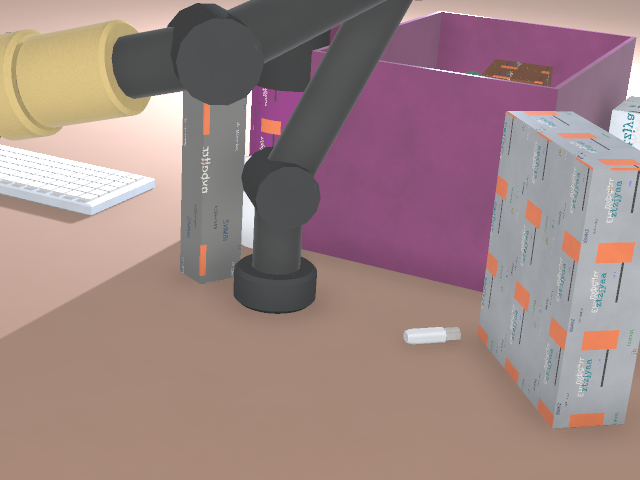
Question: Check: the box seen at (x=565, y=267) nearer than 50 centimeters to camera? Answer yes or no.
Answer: No

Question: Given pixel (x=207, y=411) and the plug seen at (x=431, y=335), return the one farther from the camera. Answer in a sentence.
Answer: The plug seen at (x=431, y=335) is further away.

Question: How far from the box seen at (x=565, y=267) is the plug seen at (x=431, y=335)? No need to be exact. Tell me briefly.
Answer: ~19 centimeters

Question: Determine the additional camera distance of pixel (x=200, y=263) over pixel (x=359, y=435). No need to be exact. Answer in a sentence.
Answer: Pixel (x=200, y=263) is farther by 24 centimeters.

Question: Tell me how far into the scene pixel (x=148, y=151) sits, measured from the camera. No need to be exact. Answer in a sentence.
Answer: It's roughly 151 centimeters from the lens.

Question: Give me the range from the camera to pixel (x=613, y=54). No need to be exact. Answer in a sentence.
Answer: Its depth is about 122 centimeters.

